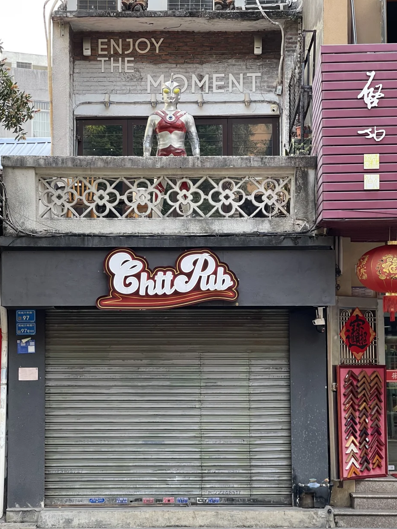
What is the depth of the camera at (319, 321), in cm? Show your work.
Edges: (319, 307), (319, 332)
Actual size ≈ 27.7 cm
Size in pixels = 332 − 307 = 25 px
Focal length ≈ 1140 px
Depth = focal length × actual size / size in pixels = 1140 × 27.7 / 25 = 1263.1 cm
